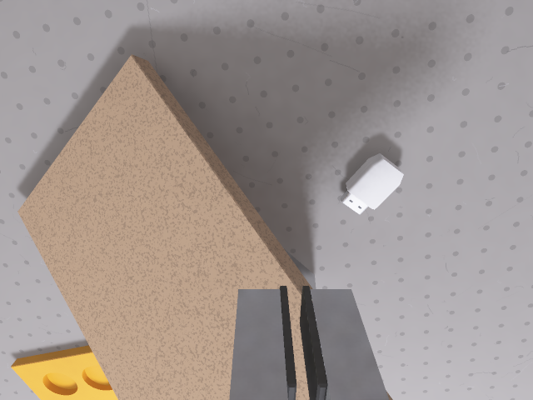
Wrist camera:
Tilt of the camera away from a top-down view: 28 deg
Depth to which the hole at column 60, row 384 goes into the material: 0.2 inches
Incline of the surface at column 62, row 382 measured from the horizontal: 1 deg
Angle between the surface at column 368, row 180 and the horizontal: 1 deg
